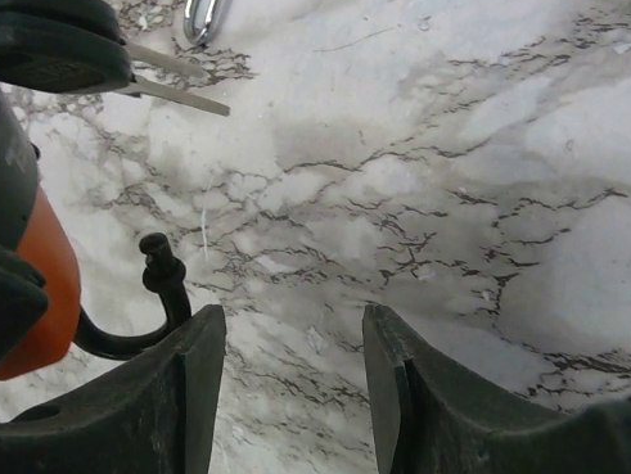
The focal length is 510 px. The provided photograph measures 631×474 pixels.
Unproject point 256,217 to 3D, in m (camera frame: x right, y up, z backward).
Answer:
(-0.026, 0.008, -0.223)

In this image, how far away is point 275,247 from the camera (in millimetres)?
216

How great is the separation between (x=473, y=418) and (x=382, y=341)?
45mm

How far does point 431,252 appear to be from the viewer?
17.3cm

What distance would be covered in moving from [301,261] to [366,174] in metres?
0.046

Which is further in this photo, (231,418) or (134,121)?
(134,121)

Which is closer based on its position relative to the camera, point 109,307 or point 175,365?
point 175,365

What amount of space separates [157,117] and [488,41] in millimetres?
173

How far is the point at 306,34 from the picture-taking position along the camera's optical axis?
20.4 centimetres

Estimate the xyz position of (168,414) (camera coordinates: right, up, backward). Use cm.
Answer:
(-2.6, -3.1, -8.7)

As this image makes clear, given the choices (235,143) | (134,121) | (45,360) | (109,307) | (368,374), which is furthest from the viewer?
(109,307)

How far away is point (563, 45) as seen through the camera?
0.482ft

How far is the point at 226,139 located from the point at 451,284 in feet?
0.405

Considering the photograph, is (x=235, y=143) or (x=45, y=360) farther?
(x=235, y=143)

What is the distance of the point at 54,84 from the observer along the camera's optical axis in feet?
0.253

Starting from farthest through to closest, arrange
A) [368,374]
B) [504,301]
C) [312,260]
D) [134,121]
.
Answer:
[134,121] > [312,260] > [504,301] > [368,374]

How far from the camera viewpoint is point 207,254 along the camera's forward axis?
9.59 inches

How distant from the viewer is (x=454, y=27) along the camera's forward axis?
167 mm

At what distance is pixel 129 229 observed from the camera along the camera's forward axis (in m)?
0.284

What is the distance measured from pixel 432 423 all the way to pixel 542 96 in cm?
11.8

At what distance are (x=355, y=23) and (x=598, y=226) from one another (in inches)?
4.38

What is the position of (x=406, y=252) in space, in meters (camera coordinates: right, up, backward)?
(0.032, -0.006, -0.179)

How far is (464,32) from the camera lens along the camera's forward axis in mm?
165
